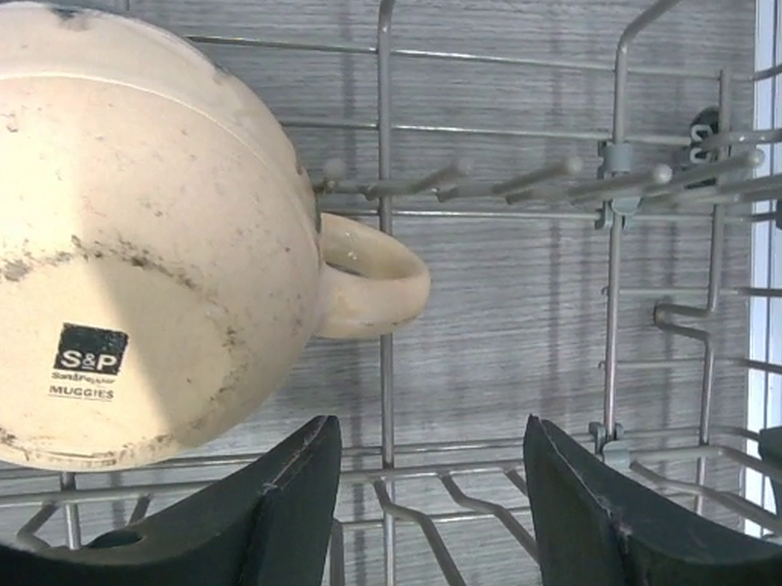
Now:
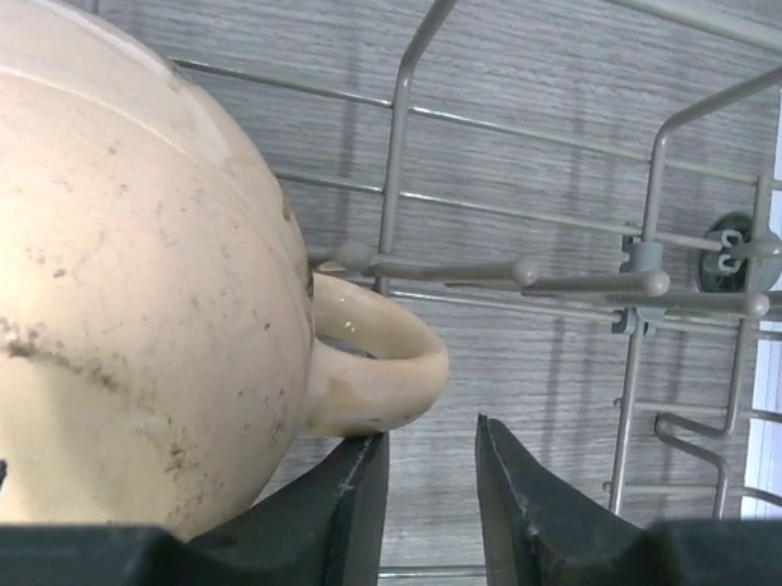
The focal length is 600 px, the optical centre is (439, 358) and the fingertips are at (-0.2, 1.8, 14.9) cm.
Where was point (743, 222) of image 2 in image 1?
[715, 117]
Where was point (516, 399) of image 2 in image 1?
[521, 301]
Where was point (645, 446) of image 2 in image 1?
[646, 335]
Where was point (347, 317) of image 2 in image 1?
[349, 248]
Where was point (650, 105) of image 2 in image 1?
[623, 17]
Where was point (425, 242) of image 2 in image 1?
[424, 170]
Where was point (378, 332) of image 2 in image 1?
[374, 259]
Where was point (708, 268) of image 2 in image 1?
[683, 163]
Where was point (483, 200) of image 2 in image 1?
[472, 125]
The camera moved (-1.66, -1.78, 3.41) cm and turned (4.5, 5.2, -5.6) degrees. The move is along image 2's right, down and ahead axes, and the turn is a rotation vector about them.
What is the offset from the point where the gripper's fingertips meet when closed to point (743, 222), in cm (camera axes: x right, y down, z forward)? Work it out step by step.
Match in image 1: (715, 117)
Lens distortion: small
Without the rotation = (715, 117) rotated by (-4.5, -5.2, 5.6) degrees = (664, 201)
Shift in x = 664 − 743 = -79 px
Pixels from centre = 664 − 439 = 225 px
Depth = (focal length × move right − pixels from centre × move ahead) / shift = (600 × (-1.66) − 225 × 3.41) / (-79) = (-996 − 767.25) / (-79) = -1763.25 / (-79) = 22.3 cm
Right of the camera = (x − centre x) × depth / focal length = (743 − 439) × 22.3 / 600 = 11.3 cm
Down from the camera = (y − centre y) × depth / focal length = (222 − 358) × 22.3 / 600 = -5.1 cm
Offset = (right, down, depth) − fingertips = (11.3, -5.1, 22.3) − (-0.2, 1.8, 14.9) = (11.5, -6.9, 7.4) cm
If I closed now, would that point be between the fingertips? no
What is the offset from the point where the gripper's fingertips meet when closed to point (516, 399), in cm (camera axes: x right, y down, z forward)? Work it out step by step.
Match in image 1: (521, 301)
Lens distortion: small
Without the rotation = (521, 301) rotated by (-4.5, -5.2, 5.6) degrees = (469, 354)
Shift in x = 469 − 516 = -47 px
Pixels from centre = 469 − 439 = 30 px
Depth = (focal length × move right − pixels from centre × move ahead) / shift = (600 × (-1.66) − 30 × 3.41) / (-47) = (-996 − 102.3) / (-47) = -1098.3 / (-47) = 23.4 cm
Right of the camera = (x − centre x) × depth / focal length = (516 − 439) × 23.4 / 600 = 3.0 cm
Down from the camera = (y − centre y) × depth / focal length = (399 − 358) × 23.4 / 600 = 1.6 cm
Offset = (right, down, depth) − fingertips = (3.0, 1.6, 23.4) − (-0.2, 1.8, 14.9) = (3.2, -0.2, 8.5) cm
If I closed now, would that point be between the fingertips? no
